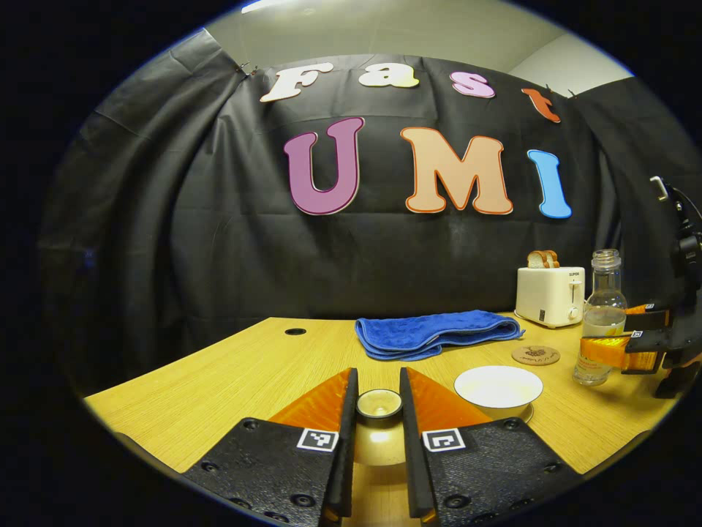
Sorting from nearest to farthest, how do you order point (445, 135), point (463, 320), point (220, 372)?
point (220, 372) < point (463, 320) < point (445, 135)

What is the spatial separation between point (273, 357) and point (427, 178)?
25.37 inches

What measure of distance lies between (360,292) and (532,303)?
50.0cm

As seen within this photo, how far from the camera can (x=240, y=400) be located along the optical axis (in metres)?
0.225

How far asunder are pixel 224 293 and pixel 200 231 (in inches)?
9.51

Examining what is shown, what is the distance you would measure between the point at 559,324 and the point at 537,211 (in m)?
0.423

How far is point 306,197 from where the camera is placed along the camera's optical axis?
66.3 centimetres

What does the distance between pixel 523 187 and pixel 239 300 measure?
1025 millimetres

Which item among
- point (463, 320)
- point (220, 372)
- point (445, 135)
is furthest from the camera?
point (445, 135)

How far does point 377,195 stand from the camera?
643mm

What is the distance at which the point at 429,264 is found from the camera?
2.082 ft

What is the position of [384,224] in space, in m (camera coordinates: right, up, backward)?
(0.092, 0.126, -0.647)

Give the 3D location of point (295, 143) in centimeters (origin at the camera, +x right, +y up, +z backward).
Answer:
(-19.7, 44.9, -67.3)

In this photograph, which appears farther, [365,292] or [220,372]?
[365,292]

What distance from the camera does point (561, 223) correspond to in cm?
54.7

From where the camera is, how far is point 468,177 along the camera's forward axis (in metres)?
0.599

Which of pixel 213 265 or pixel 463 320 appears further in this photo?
pixel 213 265

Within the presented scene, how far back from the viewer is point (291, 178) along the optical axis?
2.206 ft

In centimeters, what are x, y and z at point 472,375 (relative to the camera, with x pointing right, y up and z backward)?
(11.9, -12.8, -18.7)

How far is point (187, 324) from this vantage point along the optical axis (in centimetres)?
65.5

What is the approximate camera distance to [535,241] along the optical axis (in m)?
0.575

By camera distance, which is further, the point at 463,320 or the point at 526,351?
the point at 463,320

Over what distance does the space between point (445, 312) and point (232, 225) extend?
73.4cm
